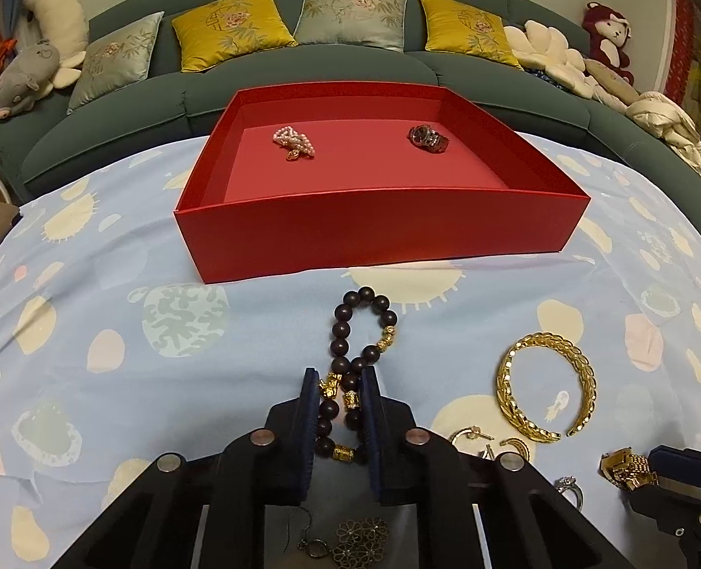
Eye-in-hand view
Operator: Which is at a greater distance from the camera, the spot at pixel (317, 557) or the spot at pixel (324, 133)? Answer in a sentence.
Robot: The spot at pixel (324, 133) is more distant.
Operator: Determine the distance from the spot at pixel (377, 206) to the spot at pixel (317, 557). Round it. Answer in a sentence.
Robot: My estimate is 15 cm.
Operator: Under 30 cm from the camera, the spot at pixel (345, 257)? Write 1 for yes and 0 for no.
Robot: 1
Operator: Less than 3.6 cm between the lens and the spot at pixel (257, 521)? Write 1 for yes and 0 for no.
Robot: 0
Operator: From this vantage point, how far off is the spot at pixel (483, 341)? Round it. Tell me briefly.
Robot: Depth: 14 cm.
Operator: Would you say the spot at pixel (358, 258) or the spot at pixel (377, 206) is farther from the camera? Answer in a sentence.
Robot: The farther one is the spot at pixel (358, 258).
